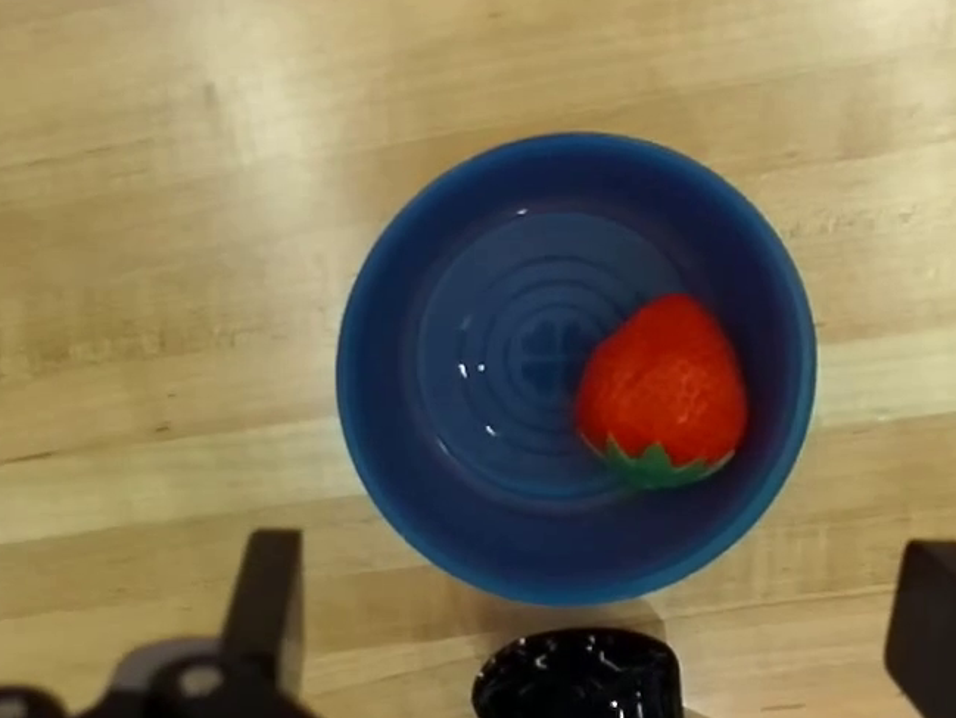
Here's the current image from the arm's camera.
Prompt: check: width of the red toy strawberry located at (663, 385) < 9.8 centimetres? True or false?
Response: True

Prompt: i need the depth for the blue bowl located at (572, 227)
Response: The depth is 29.6 centimetres.

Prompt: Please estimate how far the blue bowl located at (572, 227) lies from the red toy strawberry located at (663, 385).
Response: Roughly 5.5 centimetres in a straight line.

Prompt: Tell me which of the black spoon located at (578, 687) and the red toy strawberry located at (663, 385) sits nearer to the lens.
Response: The red toy strawberry is in front.

